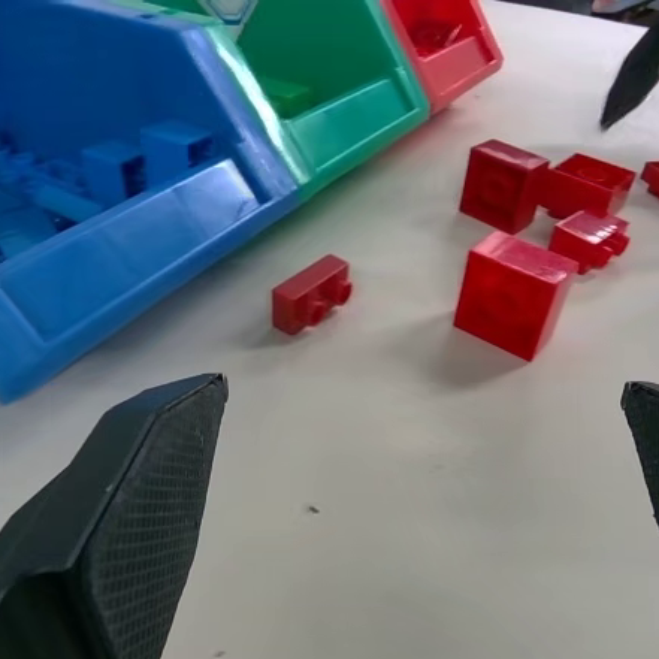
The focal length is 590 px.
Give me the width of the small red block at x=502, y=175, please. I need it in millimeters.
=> 34 millimeters
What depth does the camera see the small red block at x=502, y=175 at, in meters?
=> 0.267 meters
